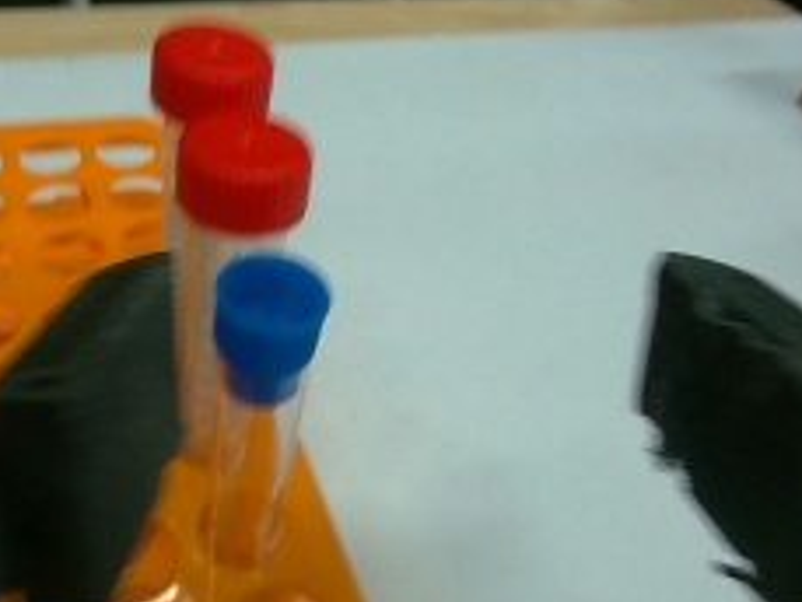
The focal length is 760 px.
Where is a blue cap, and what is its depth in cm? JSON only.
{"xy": [274, 299], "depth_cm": 10.8}
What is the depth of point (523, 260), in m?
0.305
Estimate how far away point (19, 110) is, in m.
0.327
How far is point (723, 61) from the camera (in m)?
0.491
